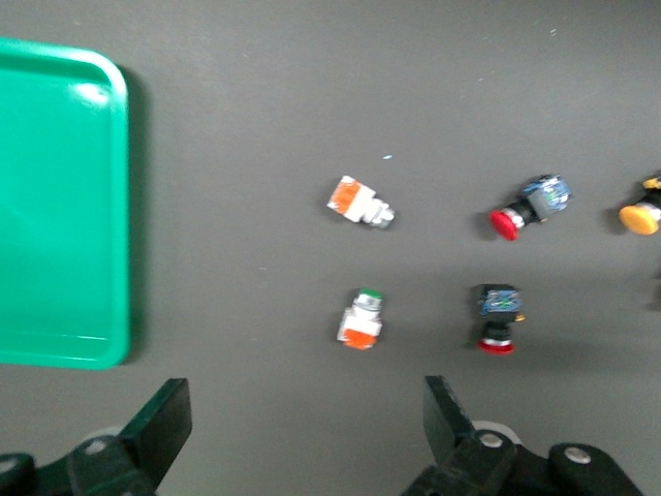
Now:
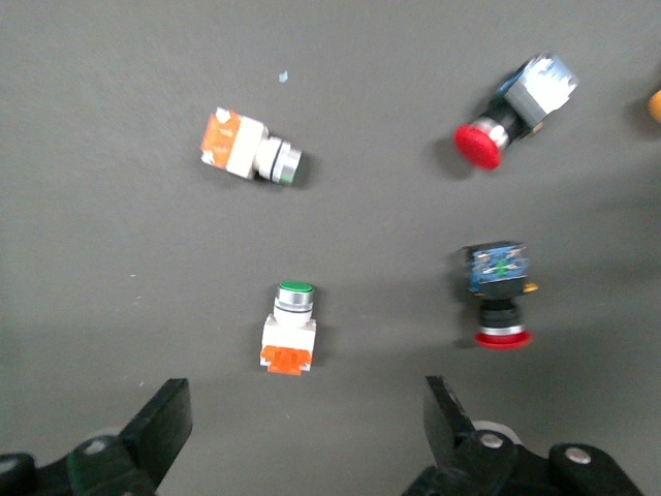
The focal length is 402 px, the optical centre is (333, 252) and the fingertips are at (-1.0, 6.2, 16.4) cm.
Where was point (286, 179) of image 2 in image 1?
[380, 226]
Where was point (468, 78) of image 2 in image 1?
[505, 176]
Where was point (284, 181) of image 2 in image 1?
[378, 226]
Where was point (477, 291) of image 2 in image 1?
[485, 315]
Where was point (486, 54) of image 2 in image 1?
[520, 163]
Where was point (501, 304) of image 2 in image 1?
[499, 325]
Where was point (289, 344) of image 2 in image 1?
[361, 329]
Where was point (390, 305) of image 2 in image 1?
[427, 313]
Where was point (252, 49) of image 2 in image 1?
[370, 135]
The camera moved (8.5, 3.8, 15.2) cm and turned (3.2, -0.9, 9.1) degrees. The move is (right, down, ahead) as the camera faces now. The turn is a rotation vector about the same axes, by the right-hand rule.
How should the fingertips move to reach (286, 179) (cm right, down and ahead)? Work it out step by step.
In image 1: (380, 226)
Lens distortion: small
Without the rotation = (380, 226) rotated by (-3.2, 0.9, -9.1) degrees = (383, 241)
Parallax in x = 383 - 286 = 97 px
Pixels from centre = 383 - 333 = 50 px
Depth = (focal length * move right - pixels from centre * move ahead) / parallax = (402 * 8.5 - 50 * 15.2) / 97 = (3417 - 760) / 97 = 2657 / 97 = 27.4 cm
Right of the camera = (x - centre x) * depth / focal length = (286 - 333) * 27.4 / 402 = -3.2 cm
Down from the camera = (y - centre y) * depth / focal length = (179 - 252) * 27.4 / 402 = -5.0 cm
Offset = (right, down, depth) - fingertips = (-3.2, -5.0, 27.4) - (-1.0, 6.2, 16.4) = (-2.2, -11.2, 11.0) cm
Between the fingers? no
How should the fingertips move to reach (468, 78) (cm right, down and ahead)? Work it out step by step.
In image 1: (505, 176)
Lens distortion: small
Without the rotation = (505, 176) rotated by (-3.2, 0.9, -9.1) degrees = (498, 172)
Parallax in y = 172 - 78 = 94 px
Pixels from centre = 172 - 252 = -80 px
Depth = (focal length * move down - pixels from centre * move ahead) / parallax = (402 * 3.8 - (-80) * 15.2) / 94 = (1527.6 - (-1216)) / 94 = 2743.6 / 94 = 29.2 cm
Right of the camera = (x - centre x) * depth / focal length = (468 - 333) * 29.2 / 402 = 9.8 cm
Down from the camera = (y - centre y) * depth / focal length = (78 - 252) * 29.2 / 402 = -12.6 cm
Offset = (right, down, depth) - fingertips = (9.8, -12.6, 29.2) - (-1.0, 6.2, 16.4) = (10.8, -18.8, 12.8) cm
Between the fingers? no
